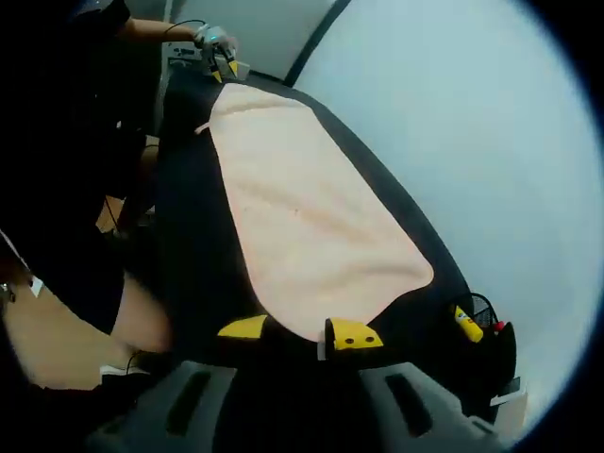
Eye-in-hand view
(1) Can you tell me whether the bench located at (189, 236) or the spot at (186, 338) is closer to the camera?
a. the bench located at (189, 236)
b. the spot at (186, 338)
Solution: b.
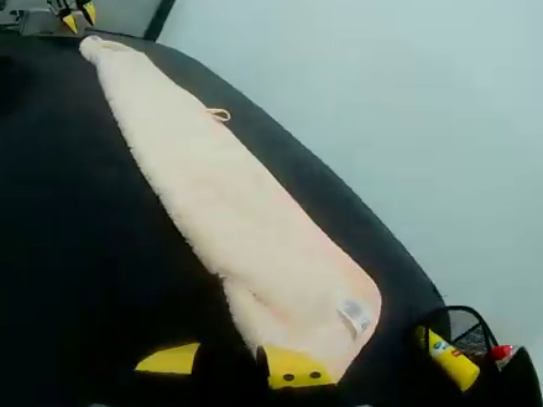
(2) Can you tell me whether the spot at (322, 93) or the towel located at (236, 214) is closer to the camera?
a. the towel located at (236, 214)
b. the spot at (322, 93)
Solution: a.
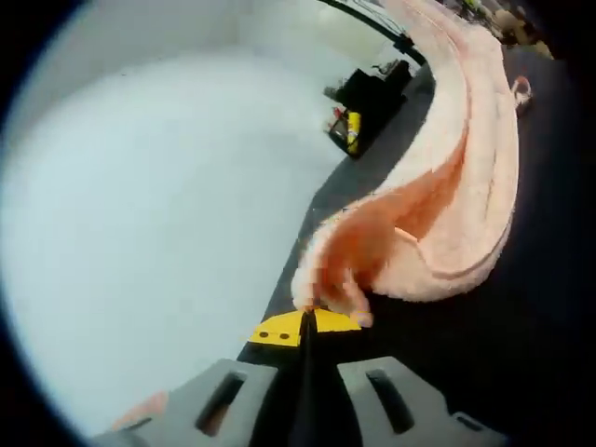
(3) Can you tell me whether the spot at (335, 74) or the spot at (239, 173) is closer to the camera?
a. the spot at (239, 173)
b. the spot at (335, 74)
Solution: a.
